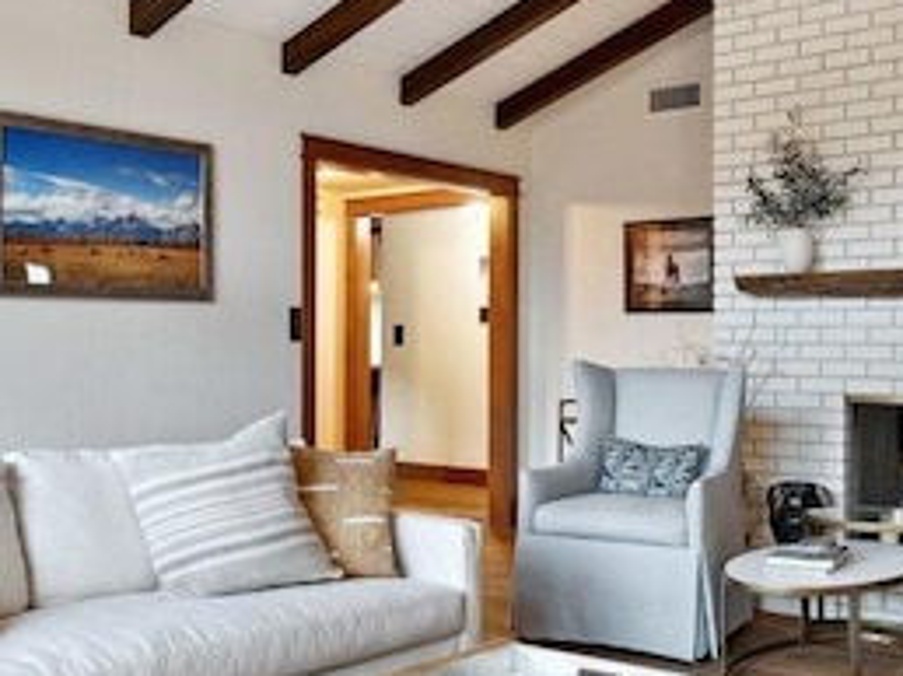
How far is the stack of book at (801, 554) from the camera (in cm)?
336.3
